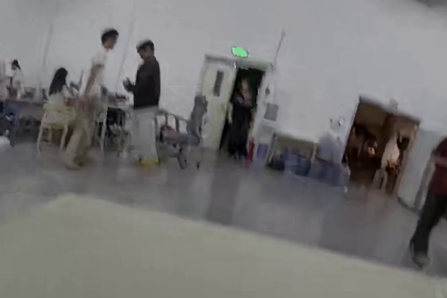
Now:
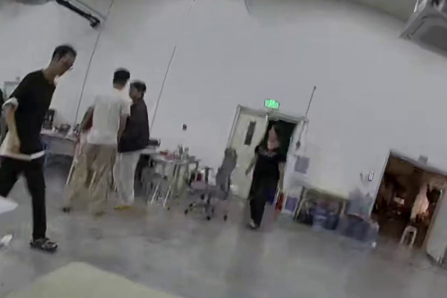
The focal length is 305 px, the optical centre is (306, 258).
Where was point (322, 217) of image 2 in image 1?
[294, 163]
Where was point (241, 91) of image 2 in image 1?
[209, 40]
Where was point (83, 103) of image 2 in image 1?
[48, 67]
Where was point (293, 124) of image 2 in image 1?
[262, 71]
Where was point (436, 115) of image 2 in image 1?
[405, 61]
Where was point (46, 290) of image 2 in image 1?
[41, 218]
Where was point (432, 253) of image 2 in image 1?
[404, 197]
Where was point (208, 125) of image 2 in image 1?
[175, 77]
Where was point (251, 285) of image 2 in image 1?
[229, 223]
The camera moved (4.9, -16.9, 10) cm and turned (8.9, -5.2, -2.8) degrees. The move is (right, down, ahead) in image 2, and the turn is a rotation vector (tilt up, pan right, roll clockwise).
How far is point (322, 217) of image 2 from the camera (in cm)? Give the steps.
In image 1: (294, 163)
Lens distortion: small
Without the rotation = (294, 163) rotated by (-8.9, 5.2, 2.8) degrees = (325, 213)
Shift in y = 213 - 217 = -4 px, too small to triangulate
Estimated depth ~ 612.3 cm
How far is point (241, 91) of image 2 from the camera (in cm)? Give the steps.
In image 1: (209, 40)
Lens distortion: too large to triangulate
Estimated depth ~ 595.3 cm
